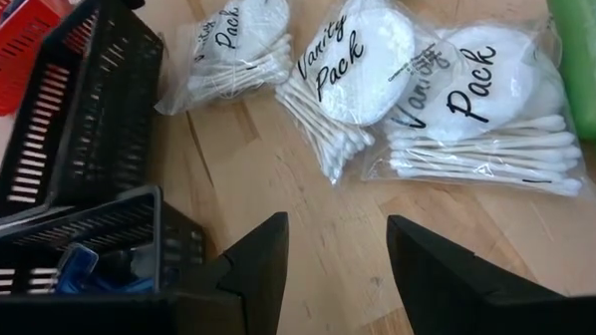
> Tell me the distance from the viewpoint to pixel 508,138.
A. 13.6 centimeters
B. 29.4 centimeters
A.
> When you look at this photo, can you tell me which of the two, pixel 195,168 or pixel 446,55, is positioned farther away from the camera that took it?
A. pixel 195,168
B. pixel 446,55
A.
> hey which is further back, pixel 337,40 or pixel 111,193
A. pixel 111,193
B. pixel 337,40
A.
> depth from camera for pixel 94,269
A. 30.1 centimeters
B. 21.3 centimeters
B.
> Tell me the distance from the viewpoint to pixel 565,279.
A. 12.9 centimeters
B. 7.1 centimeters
A.
